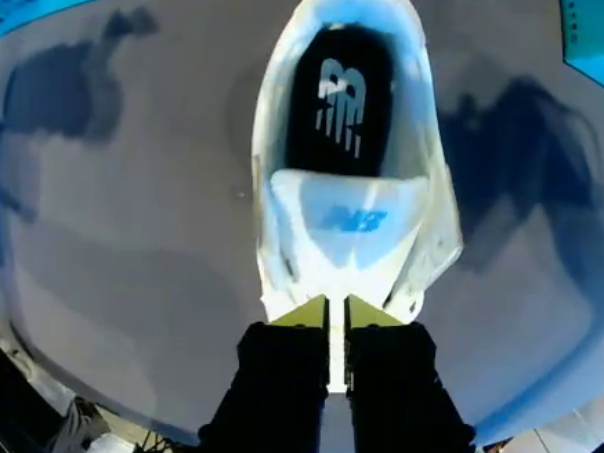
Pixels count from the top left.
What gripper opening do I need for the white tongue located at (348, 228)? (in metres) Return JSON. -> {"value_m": 0.056}
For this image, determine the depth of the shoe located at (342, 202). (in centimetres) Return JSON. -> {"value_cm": 10.8}
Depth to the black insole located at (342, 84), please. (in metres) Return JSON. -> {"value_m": 0.167}
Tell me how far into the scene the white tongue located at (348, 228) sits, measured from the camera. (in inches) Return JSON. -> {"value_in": 4.4}
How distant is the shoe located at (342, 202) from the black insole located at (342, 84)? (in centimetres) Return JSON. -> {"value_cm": 8.9}
